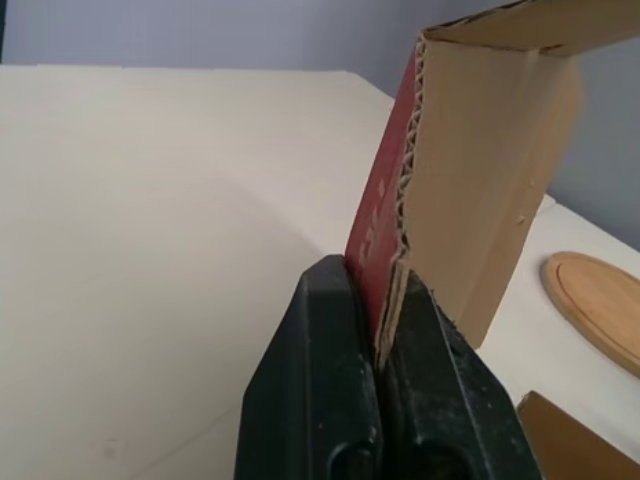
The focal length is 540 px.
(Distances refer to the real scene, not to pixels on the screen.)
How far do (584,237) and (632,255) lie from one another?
69 mm

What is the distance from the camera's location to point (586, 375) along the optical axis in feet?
1.425

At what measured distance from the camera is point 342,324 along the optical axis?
0.069m

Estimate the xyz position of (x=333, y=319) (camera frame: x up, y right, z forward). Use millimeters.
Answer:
(-10, 2, 69)

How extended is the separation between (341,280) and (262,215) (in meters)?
0.350

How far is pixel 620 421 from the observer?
40.3 centimetres

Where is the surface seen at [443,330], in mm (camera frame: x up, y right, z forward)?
(-11, 15, 69)

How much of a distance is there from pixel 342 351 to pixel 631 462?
0.284m

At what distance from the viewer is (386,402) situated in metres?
0.063

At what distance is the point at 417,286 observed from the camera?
76 millimetres

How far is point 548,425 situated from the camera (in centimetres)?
29.2

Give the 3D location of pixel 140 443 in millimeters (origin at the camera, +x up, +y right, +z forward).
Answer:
(-90, -80, 242)

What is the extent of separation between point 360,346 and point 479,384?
0.047 feet

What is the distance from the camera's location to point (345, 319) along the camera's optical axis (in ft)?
0.227

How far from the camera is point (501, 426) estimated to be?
0.197ft

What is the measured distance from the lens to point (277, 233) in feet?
1.353

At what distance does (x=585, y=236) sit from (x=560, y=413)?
0.453m
